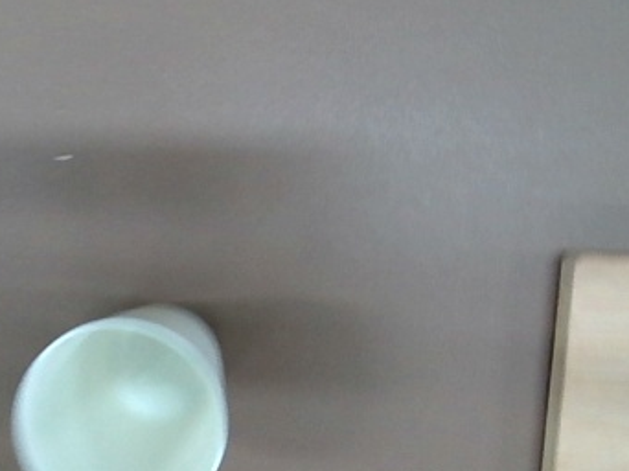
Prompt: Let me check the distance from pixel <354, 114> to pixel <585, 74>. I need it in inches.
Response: 4.0 inches

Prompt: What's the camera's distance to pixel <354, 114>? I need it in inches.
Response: 12.4 inches

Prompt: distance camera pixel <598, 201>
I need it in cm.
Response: 32.3 centimeters

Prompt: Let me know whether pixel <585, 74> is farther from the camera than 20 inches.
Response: no

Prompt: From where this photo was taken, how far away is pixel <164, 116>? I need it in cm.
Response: 31.1 centimeters

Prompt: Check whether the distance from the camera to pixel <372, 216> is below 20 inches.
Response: yes

